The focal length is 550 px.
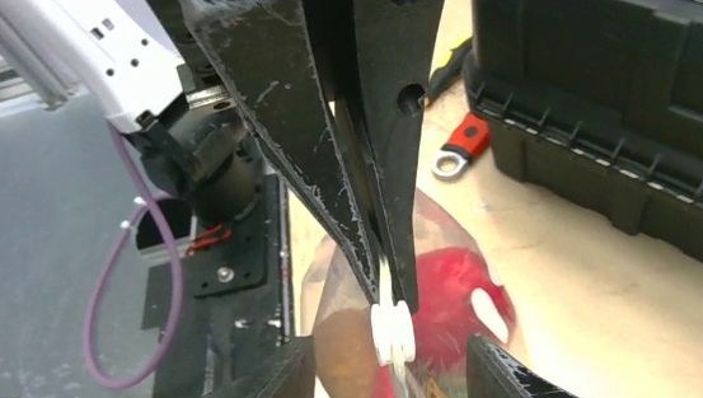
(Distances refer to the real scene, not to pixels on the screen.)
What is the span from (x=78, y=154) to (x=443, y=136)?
1.421ft

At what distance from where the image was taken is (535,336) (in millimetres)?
405

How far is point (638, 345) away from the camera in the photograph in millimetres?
379

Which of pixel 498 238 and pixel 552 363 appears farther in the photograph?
pixel 498 238

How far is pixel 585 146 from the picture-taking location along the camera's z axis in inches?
14.29

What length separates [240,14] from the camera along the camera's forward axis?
106mm

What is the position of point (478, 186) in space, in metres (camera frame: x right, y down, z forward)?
(0.118, -0.011, 0.502)

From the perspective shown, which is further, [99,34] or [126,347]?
[126,347]

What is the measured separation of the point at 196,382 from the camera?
455mm

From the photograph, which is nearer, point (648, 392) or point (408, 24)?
point (408, 24)

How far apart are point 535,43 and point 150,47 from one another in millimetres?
282

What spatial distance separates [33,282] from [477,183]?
448 millimetres

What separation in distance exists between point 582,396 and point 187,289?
1.138ft

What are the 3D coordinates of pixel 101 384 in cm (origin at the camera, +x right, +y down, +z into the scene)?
(-21.0, 15.7, 47.8)

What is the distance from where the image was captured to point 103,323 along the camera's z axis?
1.693 ft

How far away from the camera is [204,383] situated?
45.3cm

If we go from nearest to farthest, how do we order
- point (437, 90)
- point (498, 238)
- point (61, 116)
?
point (498, 238) → point (437, 90) → point (61, 116)

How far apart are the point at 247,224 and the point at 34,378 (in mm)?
225

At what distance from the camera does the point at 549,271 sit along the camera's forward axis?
43.3 centimetres

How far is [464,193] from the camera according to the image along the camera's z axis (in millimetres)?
501

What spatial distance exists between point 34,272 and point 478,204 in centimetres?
44.7

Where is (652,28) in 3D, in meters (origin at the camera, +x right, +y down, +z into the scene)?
(0.164, -0.093, 0.288)

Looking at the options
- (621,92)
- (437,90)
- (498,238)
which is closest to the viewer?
(621,92)
